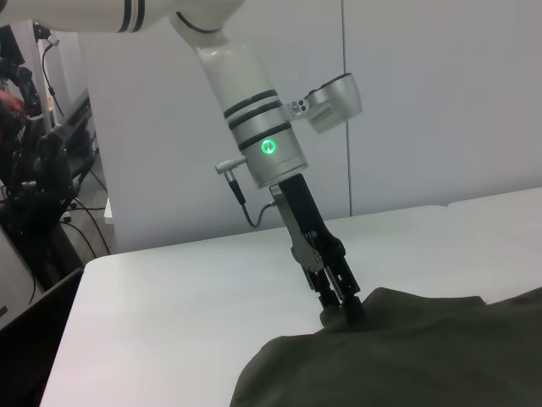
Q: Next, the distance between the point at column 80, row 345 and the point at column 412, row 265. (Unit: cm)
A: The direct distance between the point at column 80, row 345 and the point at column 412, row 265 works out to 41.3 centimetres.
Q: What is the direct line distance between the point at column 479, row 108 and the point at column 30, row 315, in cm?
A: The actual distance between the point at column 479, row 108 and the point at column 30, row 315 is close to 77.0 centimetres.
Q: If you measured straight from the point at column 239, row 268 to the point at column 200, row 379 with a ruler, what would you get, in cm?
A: A straight line from the point at column 239, row 268 to the point at column 200, row 379 would be 25.2 centimetres long.
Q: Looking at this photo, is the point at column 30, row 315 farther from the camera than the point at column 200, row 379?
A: yep
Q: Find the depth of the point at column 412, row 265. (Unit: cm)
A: The point at column 412, row 265 is at a depth of 67.3 centimetres.
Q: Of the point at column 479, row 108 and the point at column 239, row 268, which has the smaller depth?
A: Checking the point at column 479, row 108 against the point at column 239, row 268, the one with less depth is the point at column 239, row 268.
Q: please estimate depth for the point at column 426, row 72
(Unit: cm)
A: The point at column 426, row 72 has a depth from the camera of 85.6 centimetres.
